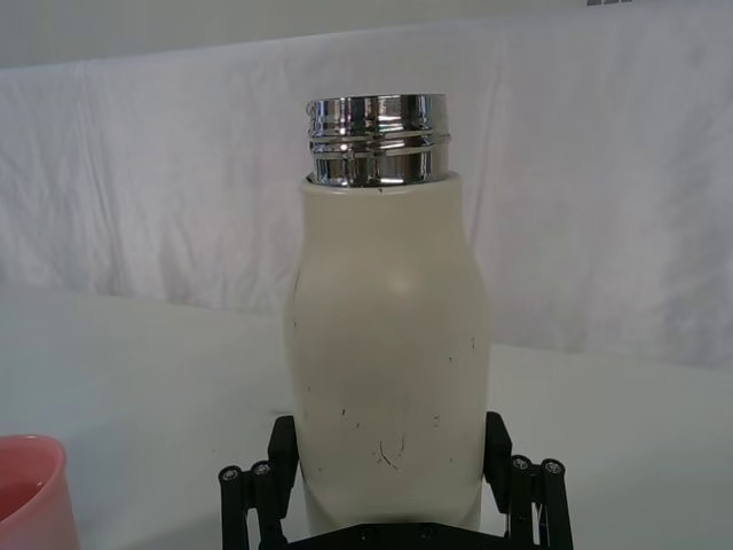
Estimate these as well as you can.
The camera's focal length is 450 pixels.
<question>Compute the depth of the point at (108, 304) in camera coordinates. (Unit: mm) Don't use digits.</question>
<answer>six hundred three millimetres</answer>
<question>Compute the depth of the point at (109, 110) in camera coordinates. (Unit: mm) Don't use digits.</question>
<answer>five hundred ninety-two millimetres</answer>
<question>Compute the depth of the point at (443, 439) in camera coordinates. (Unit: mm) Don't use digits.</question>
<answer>one hundred thirty-two millimetres</answer>
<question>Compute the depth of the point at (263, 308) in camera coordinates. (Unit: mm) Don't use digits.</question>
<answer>six hundred fifteen millimetres</answer>
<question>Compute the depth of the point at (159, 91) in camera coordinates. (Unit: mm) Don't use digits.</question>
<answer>five hundred fifty-eight millimetres</answer>
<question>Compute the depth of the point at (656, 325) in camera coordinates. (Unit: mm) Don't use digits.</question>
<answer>four hundred fifty-six millimetres</answer>
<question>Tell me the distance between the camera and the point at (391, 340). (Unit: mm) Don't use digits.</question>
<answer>one hundred sixteen millimetres</answer>
